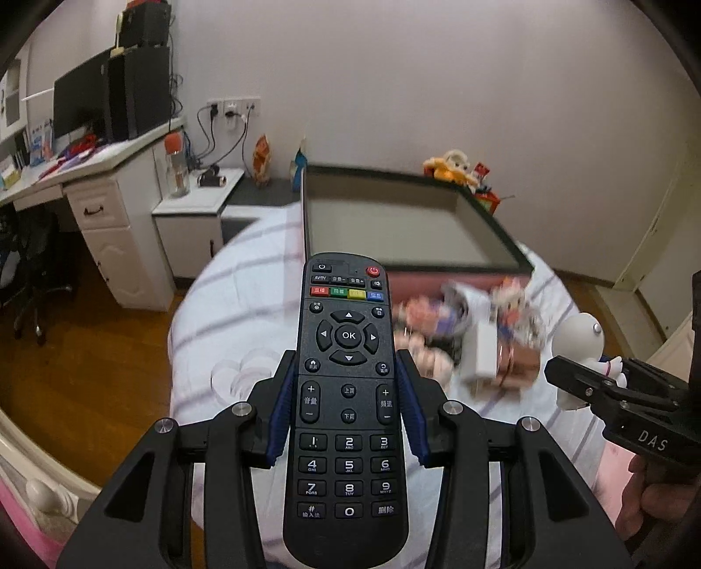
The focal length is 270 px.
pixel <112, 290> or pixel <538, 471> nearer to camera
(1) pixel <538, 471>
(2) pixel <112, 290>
1
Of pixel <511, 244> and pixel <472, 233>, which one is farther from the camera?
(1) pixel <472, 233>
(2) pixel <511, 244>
1
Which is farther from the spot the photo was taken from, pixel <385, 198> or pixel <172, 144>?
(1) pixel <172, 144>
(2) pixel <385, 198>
1
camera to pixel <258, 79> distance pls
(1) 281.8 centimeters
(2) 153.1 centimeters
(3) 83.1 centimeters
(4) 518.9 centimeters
3
